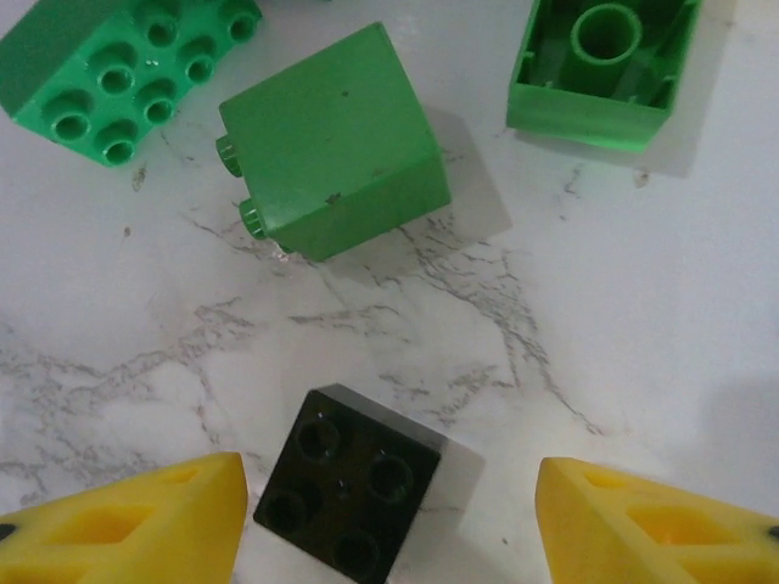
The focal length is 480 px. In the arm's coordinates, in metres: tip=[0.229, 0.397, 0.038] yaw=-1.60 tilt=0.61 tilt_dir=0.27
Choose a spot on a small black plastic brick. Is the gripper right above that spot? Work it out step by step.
Small black plastic brick: pixel (356, 465)
Where the gripper would land: (395, 477)
Error right in the picture ~ -0.008 m
Error up in the picture ~ 0.002 m
Picture right, in the arm's axes = (cos(yaw), sin(yaw)) = (cos(-1.60), sin(-1.60)) = (-0.029, -1.000)
Picture up, in the arm's axes = (-sin(yaw), cos(yaw)) = (1.000, -0.029)
Move = error right * picture right + error up * picture up = -0.008 * (-0.029, -1.000) + 0.002 * (1.000, -0.029) = (0.002, 0.008) m
Target = tip + move = (0.229, 0.397) + (0.002, 0.008) = (0.231, 0.405) m
Distance to move = sqrt(0.002**2 + 0.008**2) = 0.008 m
Lined up (within 0.02 m)? 0.008 < 0.02, so yes
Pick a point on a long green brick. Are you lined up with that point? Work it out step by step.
Long green brick: pixel (95, 72)
Where the gripper would land: (395, 477)
Error right in the picture ~ -0.070 m
Error up in the picture ~ 0.090 m
Picture right, in the arm's axes = (cos(yaw), sin(yaw)) = (cos(-1.60), sin(-1.60)) = (-0.029, -1.000)
Picture up, in the arm's axes = (-sin(yaw), cos(yaw)) = (1.000, -0.029)
Move = error right * picture right + error up * picture up = -0.070 * (-0.029, -1.000) + 0.090 * (1.000, -0.029) = (0.092, 0.067) m
Target = tip + move = (0.229, 0.397) + (0.092, 0.067) = (0.321, 0.464) m
Distance to move = sqrt(0.092**2 + 0.067**2) = 0.114 m
Lined up (within 0.02 m)? 0.114 >= 0.02, so no
